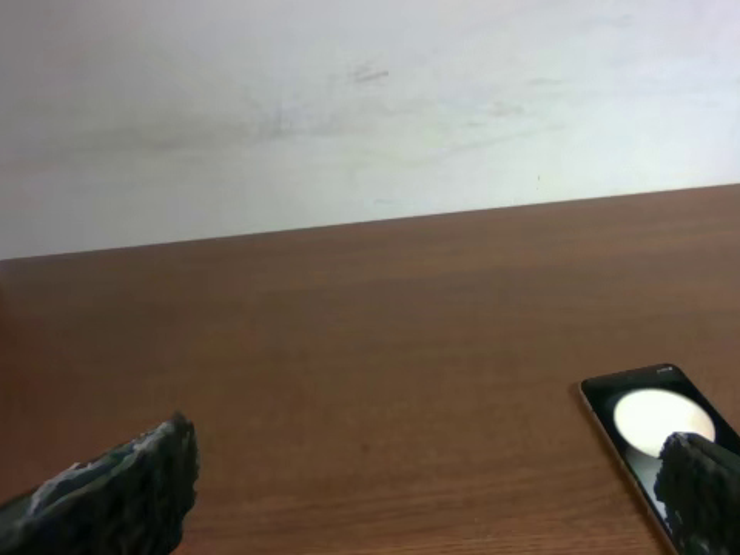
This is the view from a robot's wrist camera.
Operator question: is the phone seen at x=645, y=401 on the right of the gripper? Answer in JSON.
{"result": true}
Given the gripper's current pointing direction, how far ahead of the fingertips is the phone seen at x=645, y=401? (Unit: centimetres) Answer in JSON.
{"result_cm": 18.4}
